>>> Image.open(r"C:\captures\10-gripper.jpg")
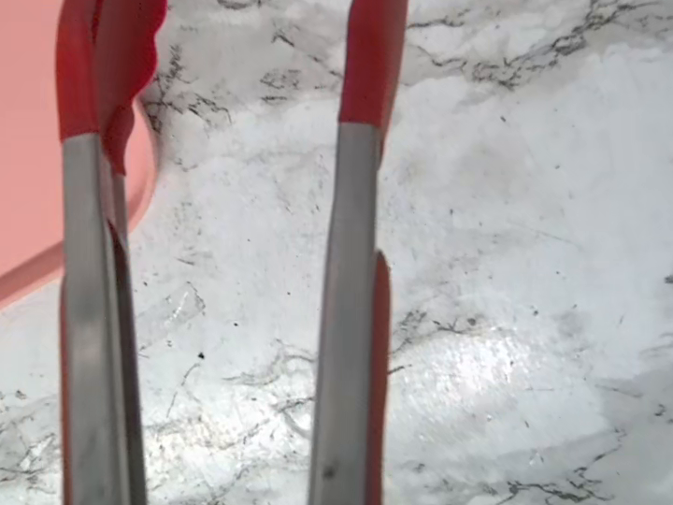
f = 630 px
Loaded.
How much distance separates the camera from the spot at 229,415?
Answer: It's about 26.1cm away.
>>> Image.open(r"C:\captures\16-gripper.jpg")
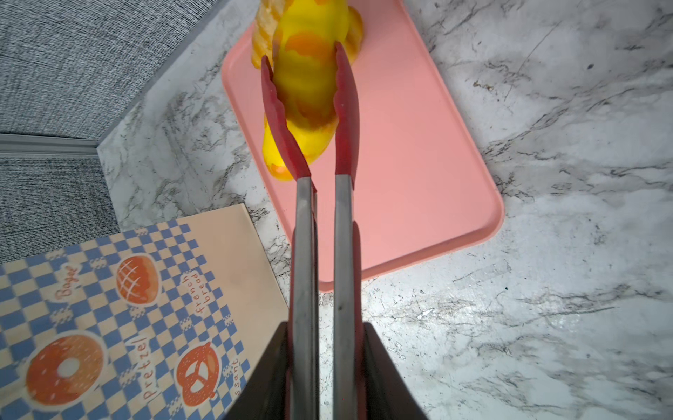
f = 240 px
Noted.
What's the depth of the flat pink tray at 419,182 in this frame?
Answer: It's roughly 27.3cm from the lens.
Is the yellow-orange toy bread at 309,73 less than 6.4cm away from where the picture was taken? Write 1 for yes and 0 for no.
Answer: 0
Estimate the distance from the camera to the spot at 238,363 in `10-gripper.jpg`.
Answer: Roughly 25.4cm from the viewpoint.
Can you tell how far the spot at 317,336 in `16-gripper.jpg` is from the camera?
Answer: Its depth is about 7.7cm.
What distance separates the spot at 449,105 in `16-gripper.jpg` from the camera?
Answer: 24.9cm from the camera.
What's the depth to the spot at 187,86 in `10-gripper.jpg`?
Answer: 22.1cm from the camera.
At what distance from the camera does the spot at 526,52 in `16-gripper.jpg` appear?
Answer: Approximately 21.9cm.
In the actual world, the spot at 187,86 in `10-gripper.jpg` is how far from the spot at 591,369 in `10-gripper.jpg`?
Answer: I'd say 17.6cm.
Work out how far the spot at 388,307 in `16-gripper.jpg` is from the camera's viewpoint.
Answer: I'd estimate 31.5cm.
